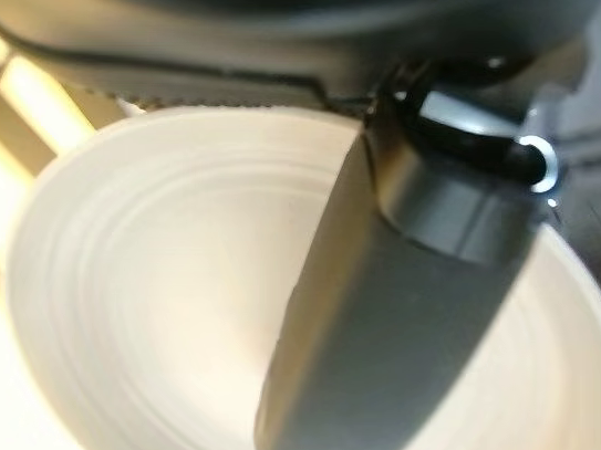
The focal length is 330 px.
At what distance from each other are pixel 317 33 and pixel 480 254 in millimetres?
41

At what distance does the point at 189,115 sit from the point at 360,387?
6.4 cm

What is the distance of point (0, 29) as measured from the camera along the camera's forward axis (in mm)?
66

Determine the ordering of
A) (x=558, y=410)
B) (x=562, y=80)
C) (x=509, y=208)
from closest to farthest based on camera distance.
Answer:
1. (x=509, y=208)
2. (x=562, y=80)
3. (x=558, y=410)

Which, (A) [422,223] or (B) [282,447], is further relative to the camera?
(B) [282,447]

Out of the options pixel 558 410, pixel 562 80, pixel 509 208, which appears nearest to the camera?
pixel 509 208

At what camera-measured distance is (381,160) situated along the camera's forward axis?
4.6cm

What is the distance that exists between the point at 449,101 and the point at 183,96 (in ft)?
0.167

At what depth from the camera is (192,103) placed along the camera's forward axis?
7.1 centimetres

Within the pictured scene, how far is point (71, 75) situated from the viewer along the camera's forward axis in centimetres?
7.1

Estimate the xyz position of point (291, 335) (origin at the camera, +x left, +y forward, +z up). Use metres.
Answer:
(0.002, 0.062, -0.020)

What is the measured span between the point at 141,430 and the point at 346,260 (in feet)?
0.674

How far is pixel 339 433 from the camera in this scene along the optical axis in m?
0.063

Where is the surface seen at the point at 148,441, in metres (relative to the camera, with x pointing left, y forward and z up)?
(0.086, 0.191, -0.123)

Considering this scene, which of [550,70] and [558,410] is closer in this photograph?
[550,70]

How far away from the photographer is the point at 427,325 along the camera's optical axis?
5.0 centimetres

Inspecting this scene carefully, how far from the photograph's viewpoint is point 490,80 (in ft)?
0.172

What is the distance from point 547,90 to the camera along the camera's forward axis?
6.6 cm

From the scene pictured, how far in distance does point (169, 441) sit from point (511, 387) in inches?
6.62

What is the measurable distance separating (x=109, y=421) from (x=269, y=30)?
216 millimetres

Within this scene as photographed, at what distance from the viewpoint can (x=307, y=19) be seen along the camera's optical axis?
0.171 ft

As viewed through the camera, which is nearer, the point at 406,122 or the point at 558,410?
the point at 406,122

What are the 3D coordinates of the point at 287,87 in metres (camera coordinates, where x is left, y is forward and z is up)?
(0.002, 0.062, 0.025)
